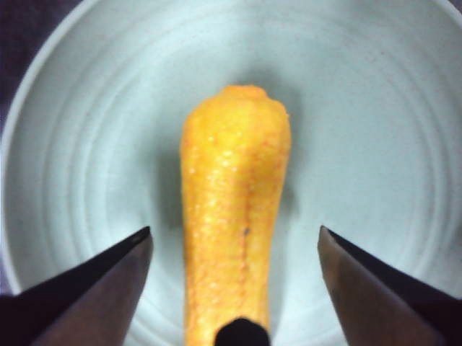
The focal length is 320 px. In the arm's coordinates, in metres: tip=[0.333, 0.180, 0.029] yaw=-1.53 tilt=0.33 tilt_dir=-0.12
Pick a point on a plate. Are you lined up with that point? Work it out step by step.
Plate: at (364, 72)
Where the gripper would land: (236, 234)
Gap right in the image ≈ 0.054 m
Gap up in the image ≈ 0.069 m
Image right, in the arm's axes = (cos(yaw), sin(yaw)) = (cos(-1.53), sin(-1.53)) = (0.041, -0.999)
Image up, in the arm's axes = (-sin(yaw), cos(yaw)) = (0.999, 0.041)
Move = gap right × image right + gap up × image up = 0.054 × (0.041, -0.999) + 0.069 × (0.999, 0.041) = (0.071, -0.051) m
New position = tip + move = (0.333, 0.180) + (0.071, -0.051) = (0.404, 0.129) m
Distance to move = √(0.071² + (-0.051)²) = 0.087 m
Lined up (within 0.02 m)? 0.087 ≥ 0.02, so no
